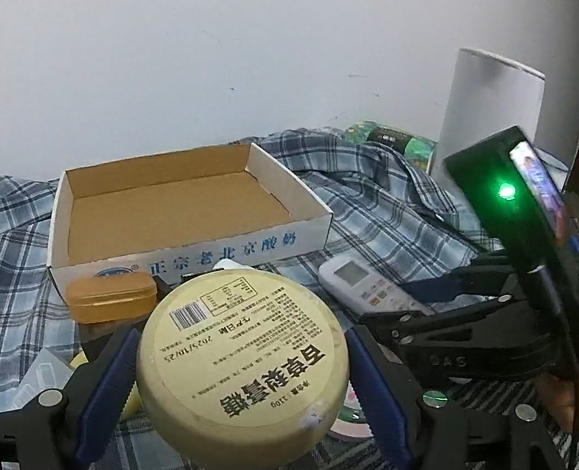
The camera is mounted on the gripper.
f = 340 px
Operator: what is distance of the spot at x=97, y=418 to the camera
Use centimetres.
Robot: Depth: 6.5cm.
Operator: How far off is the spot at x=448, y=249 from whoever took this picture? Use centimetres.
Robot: Roughly 32.3cm.
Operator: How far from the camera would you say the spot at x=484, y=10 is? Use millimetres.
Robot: Estimated at 695mm.
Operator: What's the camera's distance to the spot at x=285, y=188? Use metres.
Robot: Roughly 0.370m from the viewpoint.
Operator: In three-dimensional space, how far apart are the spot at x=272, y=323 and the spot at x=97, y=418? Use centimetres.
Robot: I'd say 6.0cm.
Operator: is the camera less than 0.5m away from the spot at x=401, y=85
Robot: no
